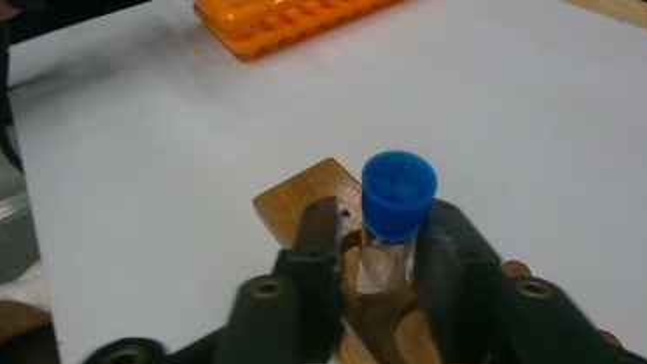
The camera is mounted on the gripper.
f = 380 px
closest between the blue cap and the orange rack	the blue cap
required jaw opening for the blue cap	1.3 cm
